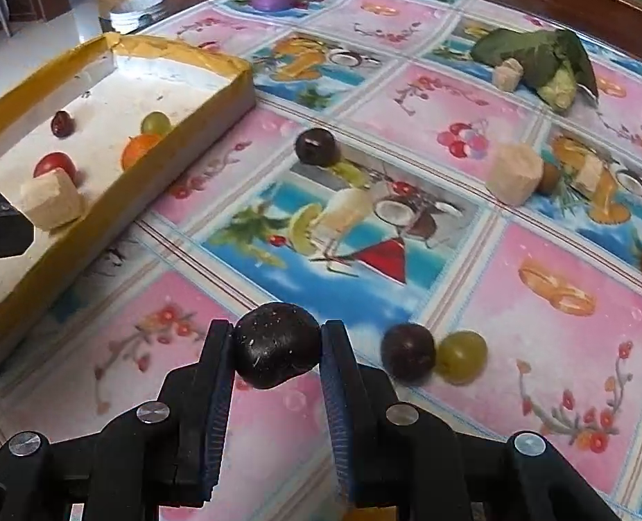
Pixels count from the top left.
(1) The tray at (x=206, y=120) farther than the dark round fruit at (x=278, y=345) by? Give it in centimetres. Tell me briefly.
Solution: Roughly 15.8 centimetres farther from the camera.
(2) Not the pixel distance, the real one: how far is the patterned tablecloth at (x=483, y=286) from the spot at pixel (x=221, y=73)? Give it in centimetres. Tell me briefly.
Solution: About 25.8 centimetres, straight-line.
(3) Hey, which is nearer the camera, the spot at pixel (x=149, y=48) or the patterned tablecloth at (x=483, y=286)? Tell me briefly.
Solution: the patterned tablecloth at (x=483, y=286)
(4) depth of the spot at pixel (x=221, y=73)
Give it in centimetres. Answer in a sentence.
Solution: The camera is 32.0 centimetres from the spot at pixel (x=221, y=73).
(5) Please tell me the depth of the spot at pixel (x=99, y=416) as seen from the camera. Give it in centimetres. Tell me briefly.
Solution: Somewhere near 17.5 centimetres.
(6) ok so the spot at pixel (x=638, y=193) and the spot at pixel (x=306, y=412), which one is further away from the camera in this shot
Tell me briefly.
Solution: the spot at pixel (x=638, y=193)
